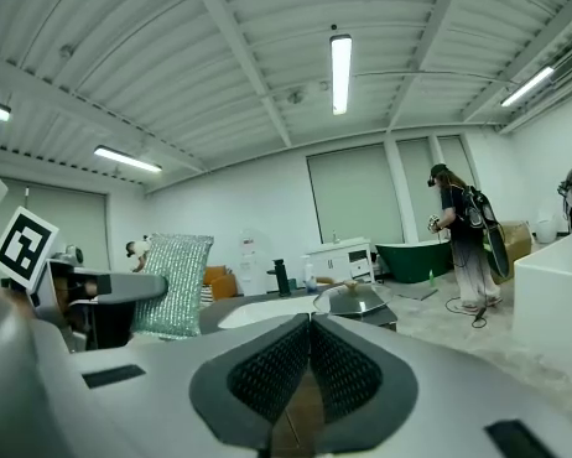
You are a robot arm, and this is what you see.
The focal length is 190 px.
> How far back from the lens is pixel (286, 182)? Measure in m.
3.56 m.
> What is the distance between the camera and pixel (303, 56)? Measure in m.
1.57 m.
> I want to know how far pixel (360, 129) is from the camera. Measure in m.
2.99 m.
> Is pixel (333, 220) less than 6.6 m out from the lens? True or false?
True.
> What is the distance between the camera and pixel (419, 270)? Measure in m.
2.34 m.
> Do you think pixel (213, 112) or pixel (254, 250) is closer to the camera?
Pixel (213, 112).
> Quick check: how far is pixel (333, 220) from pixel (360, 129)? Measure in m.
1.81 m.
